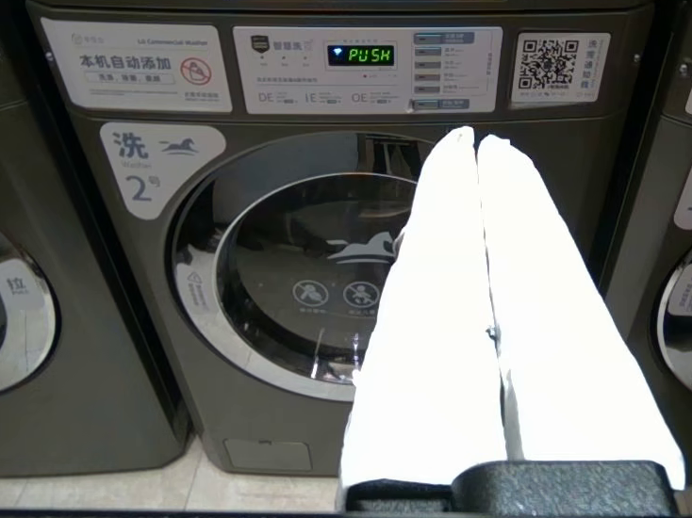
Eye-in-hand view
Question: Length of the white tag at (173, 82) (longest side)?
Answer: Roughly 0.181 m at its longest.

Question: distance from camera to the white tag at (173, 82)?
Answer: 0.668 m.

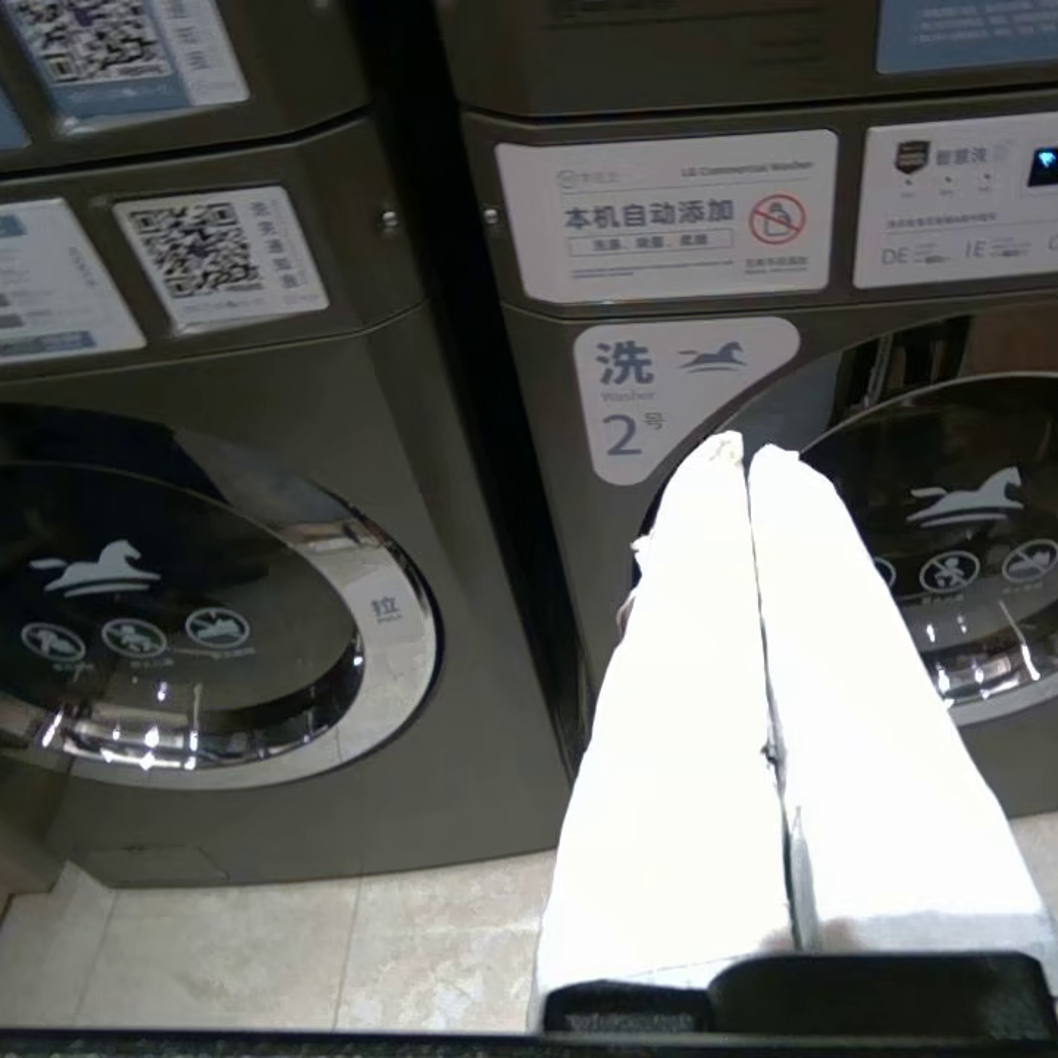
Question: distance from camera to the horse logo at (960, 504)?
Answer: 0.792 m.

